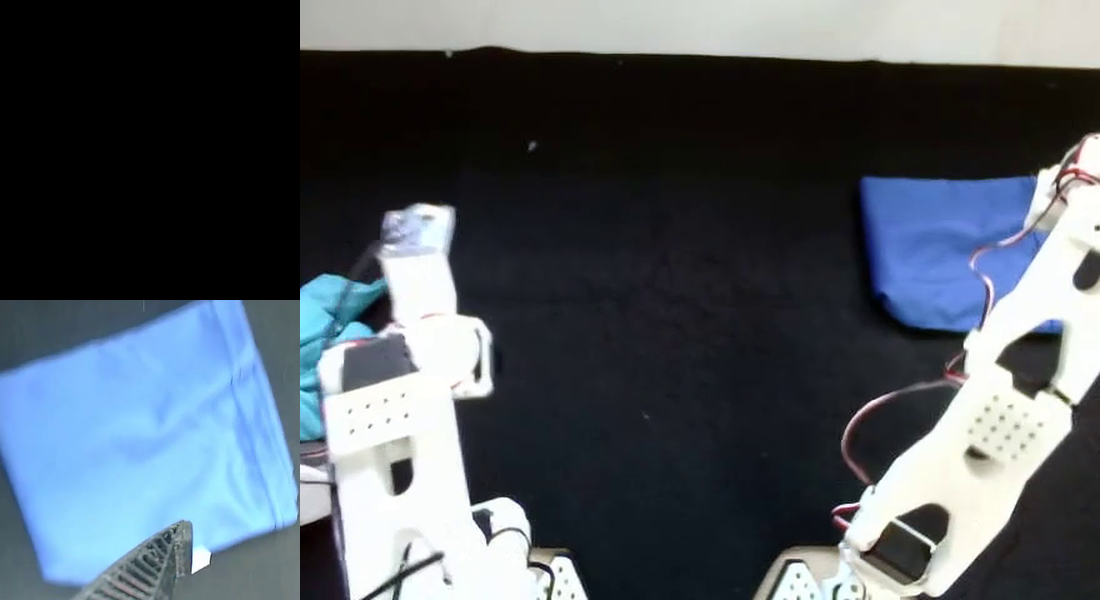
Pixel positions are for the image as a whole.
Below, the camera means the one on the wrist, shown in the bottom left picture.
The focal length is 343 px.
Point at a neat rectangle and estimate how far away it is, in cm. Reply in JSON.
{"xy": [139, 445], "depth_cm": 25.0}
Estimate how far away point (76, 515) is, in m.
0.248
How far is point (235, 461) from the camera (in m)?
0.248
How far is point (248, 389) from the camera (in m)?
0.247
